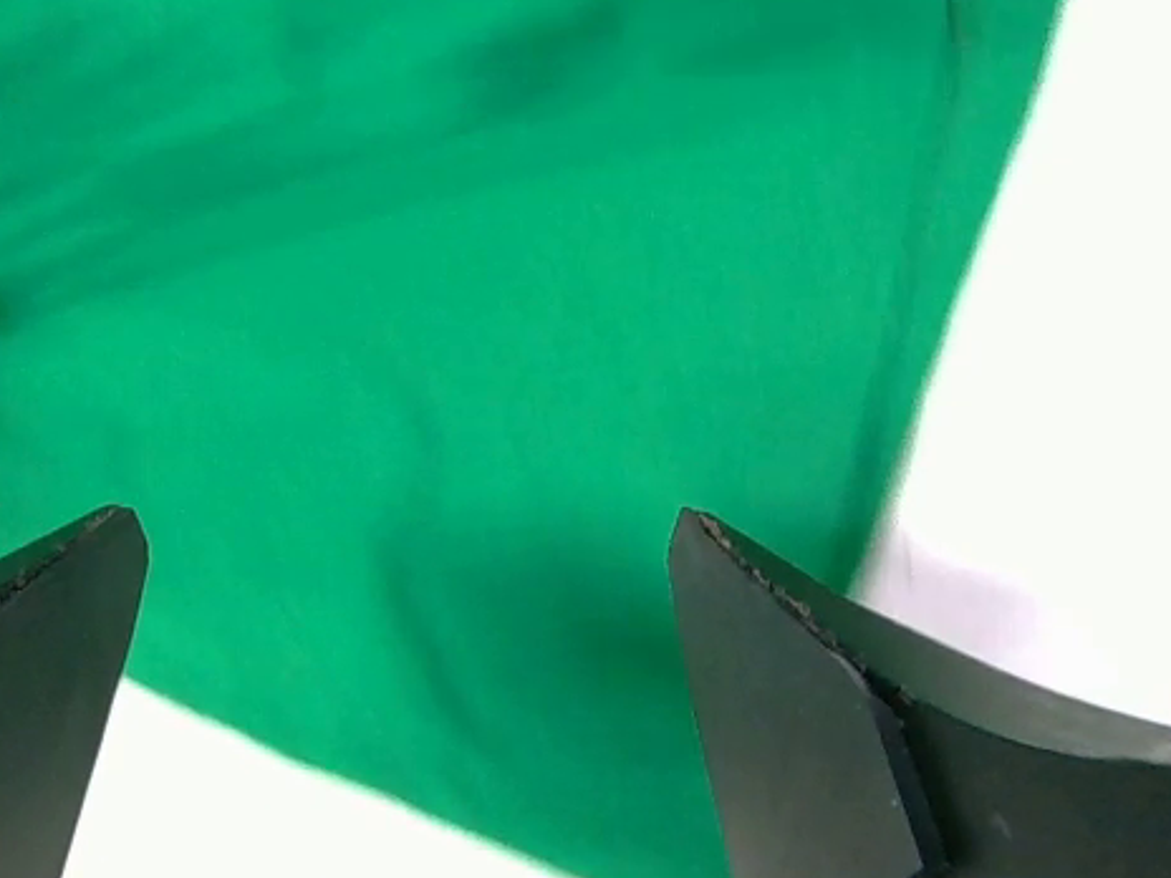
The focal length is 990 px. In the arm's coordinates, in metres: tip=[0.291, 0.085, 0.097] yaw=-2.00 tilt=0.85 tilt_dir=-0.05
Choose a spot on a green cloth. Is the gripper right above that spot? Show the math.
Green cloth: at (405, 198)
Going straight down, the gripper lands at: (570, 453)
Offset right in the picture ≈ -0.042 m
Offset up in the picture ≈ 0.060 m
Picture right, in the arm's axes = (cos(yaw), sin(yaw)) = (cos(-2.00), sin(-2.00)) = (-0.416, -0.909)
Picture up, in the arm's axes = (-sin(yaw), cos(yaw)) = (0.909, -0.416)
Move = offset right · picture right + offset up · picture up = -0.042 · (-0.416, -0.909) + 0.060 · (0.909, -0.416) = (0.072, 0.013) m
Target = tip + move = (0.291, 0.085) + (0.072, 0.013) = (0.363, 0.098) m
Length of the move = √(0.072² + 0.013²) = 0.073 m
Lined up (within 0.02 m)? 0.073 ≥ 0.02, so no
